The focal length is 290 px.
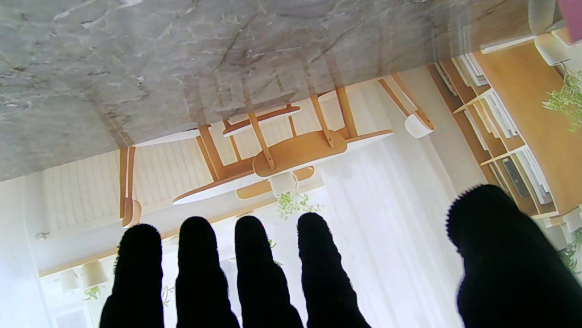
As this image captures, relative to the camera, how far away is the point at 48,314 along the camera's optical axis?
1.425ft

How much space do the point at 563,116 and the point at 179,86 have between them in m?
0.717

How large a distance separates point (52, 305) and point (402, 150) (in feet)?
2.111

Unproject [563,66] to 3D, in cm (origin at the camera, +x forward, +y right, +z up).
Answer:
(61.9, 57.7, 20.6)

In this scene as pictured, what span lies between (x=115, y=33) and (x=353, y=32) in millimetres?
231

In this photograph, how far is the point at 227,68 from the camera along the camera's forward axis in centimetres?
31.2

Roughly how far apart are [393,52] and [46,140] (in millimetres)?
488

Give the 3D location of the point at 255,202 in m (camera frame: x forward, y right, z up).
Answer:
(0.512, -0.063, -0.068)

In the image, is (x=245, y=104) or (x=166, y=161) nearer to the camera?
(x=245, y=104)

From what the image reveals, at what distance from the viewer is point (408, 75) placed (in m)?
0.595

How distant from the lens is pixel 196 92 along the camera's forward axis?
14.00 inches

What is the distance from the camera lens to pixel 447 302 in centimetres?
47.1

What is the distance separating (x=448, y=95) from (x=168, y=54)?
0.537 meters

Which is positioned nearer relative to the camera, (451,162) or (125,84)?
(125,84)

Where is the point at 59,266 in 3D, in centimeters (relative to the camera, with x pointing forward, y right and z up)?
(44.8, -37.1, -16.4)

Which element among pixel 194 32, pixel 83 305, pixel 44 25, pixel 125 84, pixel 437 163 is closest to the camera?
pixel 44 25

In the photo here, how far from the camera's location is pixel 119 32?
0.196 metres

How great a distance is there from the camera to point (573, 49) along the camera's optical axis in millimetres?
633

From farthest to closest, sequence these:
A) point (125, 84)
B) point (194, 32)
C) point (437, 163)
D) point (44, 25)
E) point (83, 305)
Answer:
point (437, 163), point (83, 305), point (125, 84), point (194, 32), point (44, 25)

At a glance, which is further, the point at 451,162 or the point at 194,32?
the point at 451,162

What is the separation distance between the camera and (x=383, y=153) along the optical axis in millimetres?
542

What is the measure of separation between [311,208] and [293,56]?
0.266m

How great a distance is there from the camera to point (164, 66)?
0.870ft
